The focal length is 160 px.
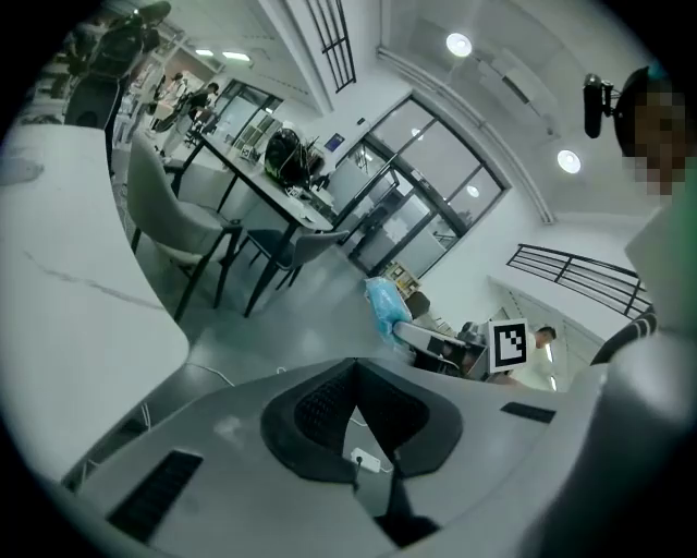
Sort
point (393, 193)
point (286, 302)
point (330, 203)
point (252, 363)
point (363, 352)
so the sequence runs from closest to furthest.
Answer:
1. point (252, 363)
2. point (286, 302)
3. point (363, 352)
4. point (330, 203)
5. point (393, 193)

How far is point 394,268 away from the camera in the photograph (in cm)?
270.6

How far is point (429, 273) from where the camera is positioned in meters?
3.745

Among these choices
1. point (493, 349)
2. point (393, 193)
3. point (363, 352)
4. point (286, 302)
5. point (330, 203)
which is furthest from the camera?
point (393, 193)

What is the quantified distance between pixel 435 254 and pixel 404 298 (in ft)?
6.079

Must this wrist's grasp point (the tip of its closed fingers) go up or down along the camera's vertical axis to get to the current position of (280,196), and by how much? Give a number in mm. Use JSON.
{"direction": "up", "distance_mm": 517}

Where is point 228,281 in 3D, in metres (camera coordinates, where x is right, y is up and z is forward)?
(-0.907, -0.025, 1.041)

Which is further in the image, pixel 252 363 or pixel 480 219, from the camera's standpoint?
pixel 480 219

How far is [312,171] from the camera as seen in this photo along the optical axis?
3.175 meters

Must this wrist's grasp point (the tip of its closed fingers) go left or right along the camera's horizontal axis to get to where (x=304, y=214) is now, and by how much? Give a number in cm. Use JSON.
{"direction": "left", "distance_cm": 26.5}

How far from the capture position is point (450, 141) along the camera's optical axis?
9.891 ft

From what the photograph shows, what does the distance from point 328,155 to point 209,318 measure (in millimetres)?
3801

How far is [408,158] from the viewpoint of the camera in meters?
3.281

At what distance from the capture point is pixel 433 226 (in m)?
3.694

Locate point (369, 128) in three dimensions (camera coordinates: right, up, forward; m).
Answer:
(0.400, 3.483, 3.031)

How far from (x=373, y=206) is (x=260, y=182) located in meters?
3.310

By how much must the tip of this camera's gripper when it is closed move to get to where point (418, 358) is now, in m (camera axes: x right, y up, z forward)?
(0.098, -0.074, 0.129)

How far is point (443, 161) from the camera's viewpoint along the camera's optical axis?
320.4 cm

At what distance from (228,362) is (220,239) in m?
0.640

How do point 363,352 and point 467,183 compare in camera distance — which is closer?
point 363,352

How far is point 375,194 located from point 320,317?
325.2 centimetres

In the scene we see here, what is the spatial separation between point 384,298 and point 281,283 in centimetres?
129.4

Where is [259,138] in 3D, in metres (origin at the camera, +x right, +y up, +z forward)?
(-2.077, 3.132, 2.756)

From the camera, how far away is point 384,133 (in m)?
3.154

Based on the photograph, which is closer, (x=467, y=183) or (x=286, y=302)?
(x=286, y=302)

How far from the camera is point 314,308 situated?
160.5 cm

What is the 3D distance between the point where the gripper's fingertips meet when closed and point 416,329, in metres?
0.148
